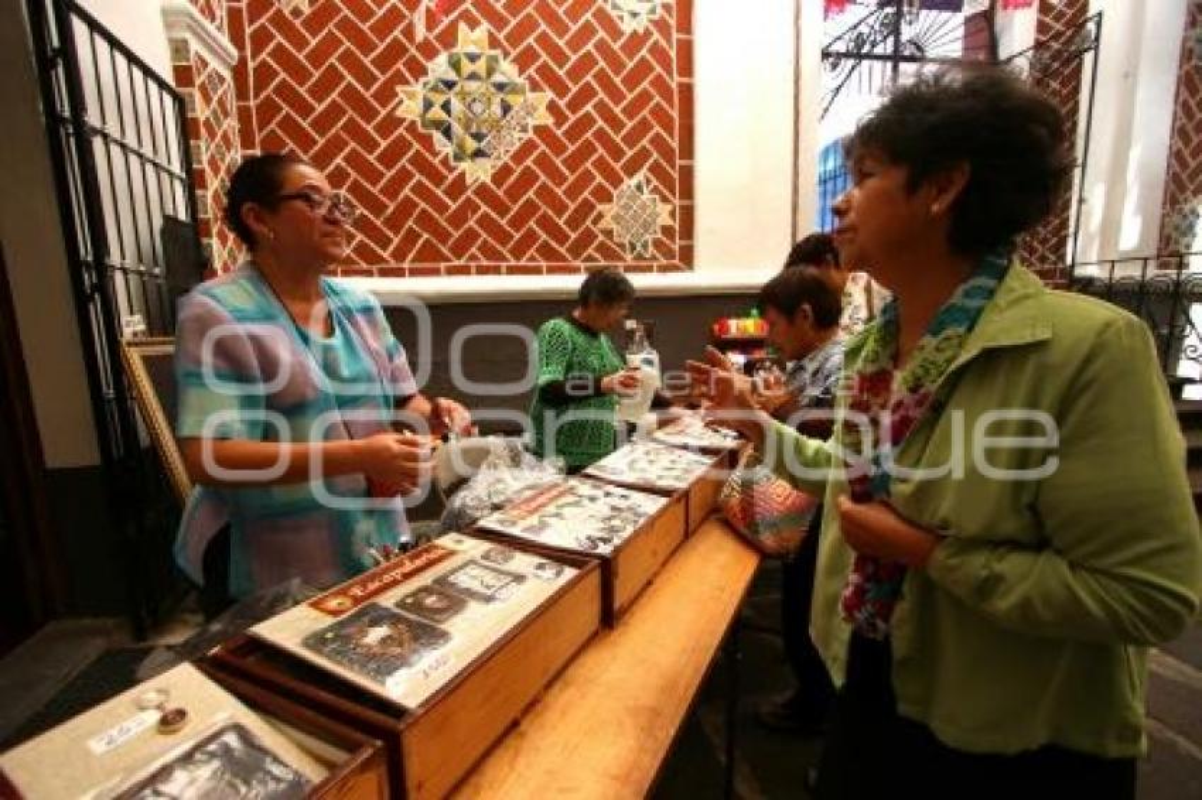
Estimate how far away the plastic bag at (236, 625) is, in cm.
124.5
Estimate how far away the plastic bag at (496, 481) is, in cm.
206.4
